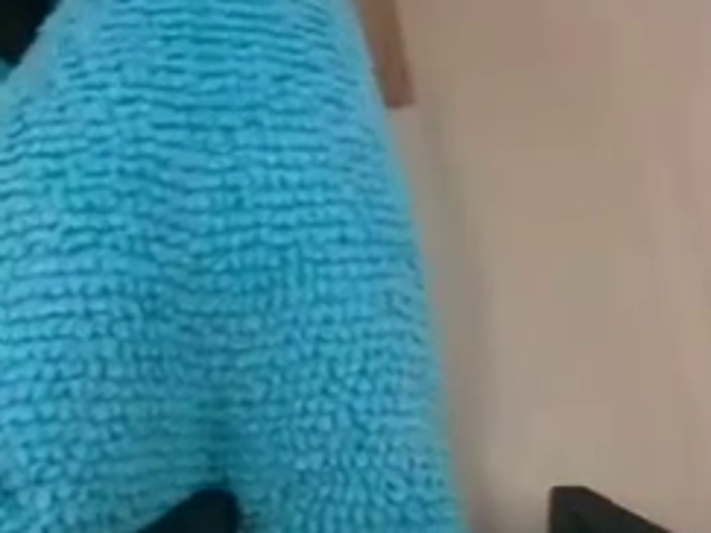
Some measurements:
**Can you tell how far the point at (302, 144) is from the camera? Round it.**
~10 cm.

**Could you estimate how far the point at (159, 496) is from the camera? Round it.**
~9 cm.

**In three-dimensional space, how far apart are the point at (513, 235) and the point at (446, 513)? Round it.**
~3 cm.

